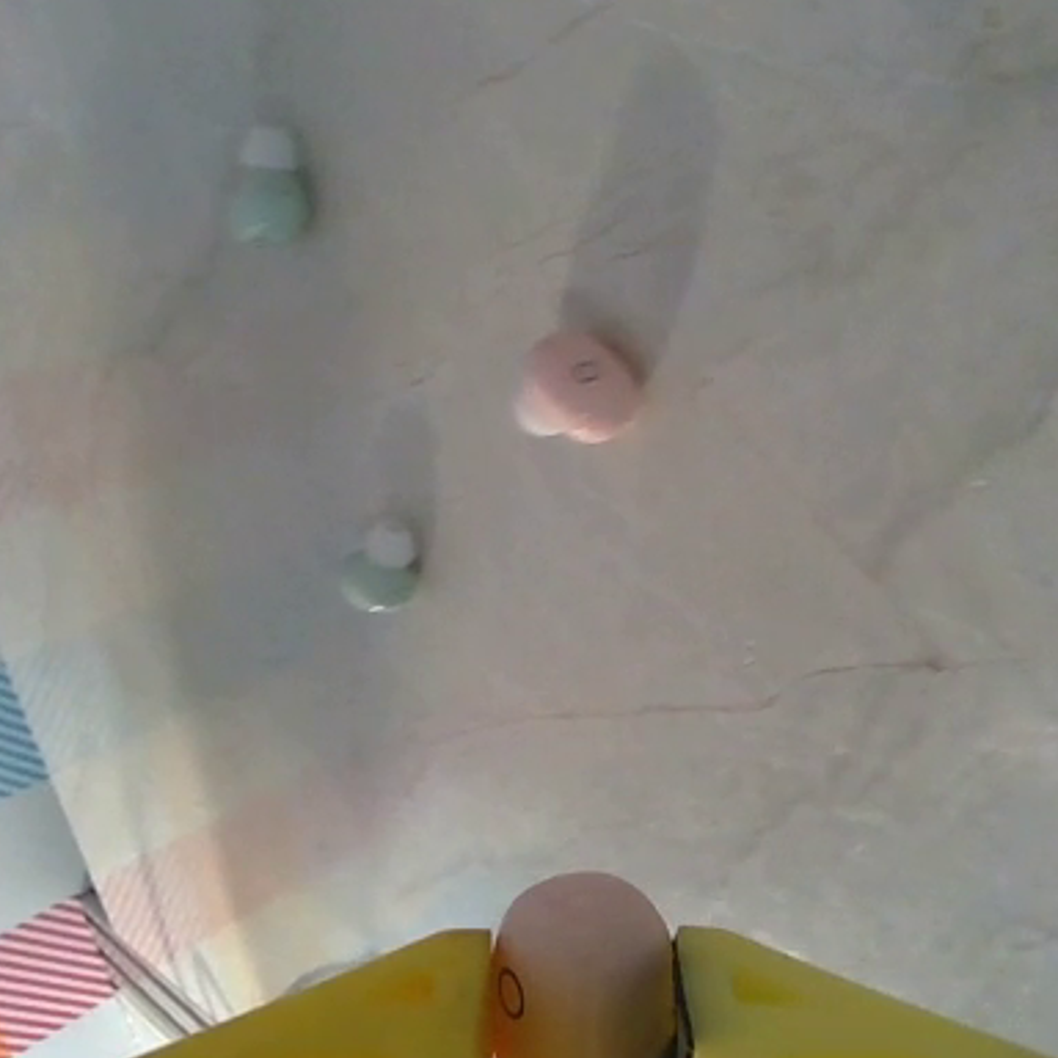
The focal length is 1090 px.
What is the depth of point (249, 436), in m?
0.307
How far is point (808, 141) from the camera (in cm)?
15.0
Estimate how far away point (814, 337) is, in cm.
16.0
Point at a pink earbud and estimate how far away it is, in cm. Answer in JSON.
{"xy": [582, 395], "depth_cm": 18.4}
